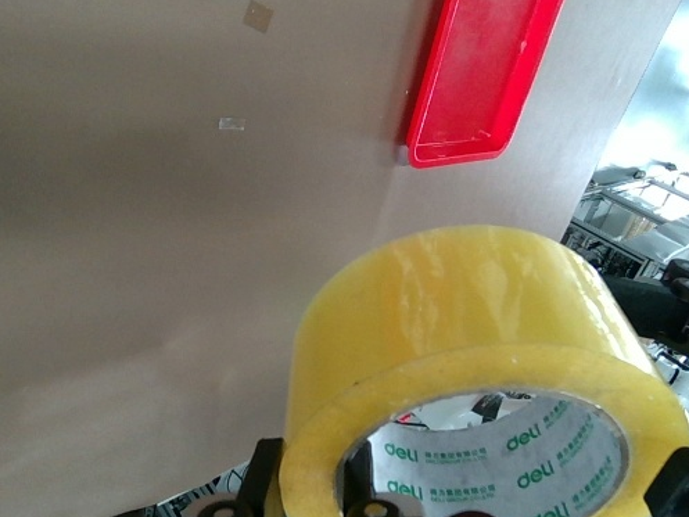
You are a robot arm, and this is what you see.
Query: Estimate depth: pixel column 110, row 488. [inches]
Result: 30.0 inches from the camera.
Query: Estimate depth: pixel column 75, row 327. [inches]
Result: 23.2 inches from the camera.
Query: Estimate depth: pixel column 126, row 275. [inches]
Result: 23.6 inches from the camera.
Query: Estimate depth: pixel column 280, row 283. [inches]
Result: 30.9 inches from the camera.
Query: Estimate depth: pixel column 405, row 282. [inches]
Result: 5.2 inches from the camera.
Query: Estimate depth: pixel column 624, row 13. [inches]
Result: 41.8 inches from the camera.
